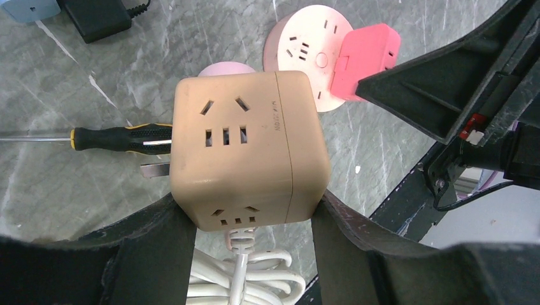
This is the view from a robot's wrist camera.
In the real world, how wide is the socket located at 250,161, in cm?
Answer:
roughly 5.9 cm
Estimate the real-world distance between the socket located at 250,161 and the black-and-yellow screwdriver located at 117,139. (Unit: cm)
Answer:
Around 14.7 cm.
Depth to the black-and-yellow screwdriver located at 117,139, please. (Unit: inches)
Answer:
Close to 8.0 in.
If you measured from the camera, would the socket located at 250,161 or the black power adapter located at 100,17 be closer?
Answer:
The socket is nearer.
